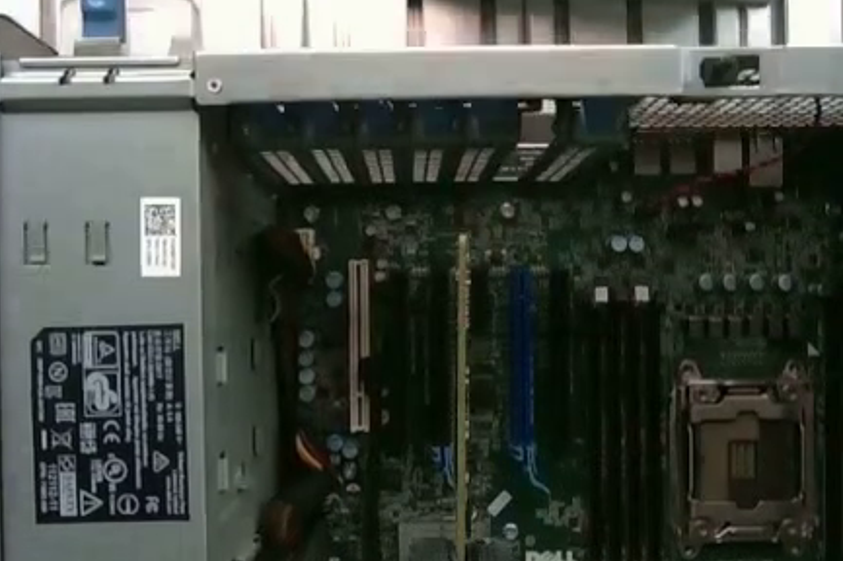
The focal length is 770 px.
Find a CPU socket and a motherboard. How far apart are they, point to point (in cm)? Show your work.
CPU socket: pixel (742, 437), depth ≈ 39.5 cm
Motherboard: pixel (629, 374), depth ≈ 39.6 cm
Difference across the image ≈ 6.7 cm
Depth difference = 39.6 - 39.5 = 0.1 cm
Total distance = sqrt(difference across the image^2 + depth difference^2) = sqrt(6.7^2 + 0.1^2) = 6.7 cm
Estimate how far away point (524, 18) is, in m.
0.415
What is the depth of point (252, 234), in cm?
33.0
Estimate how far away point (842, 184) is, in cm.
39.8
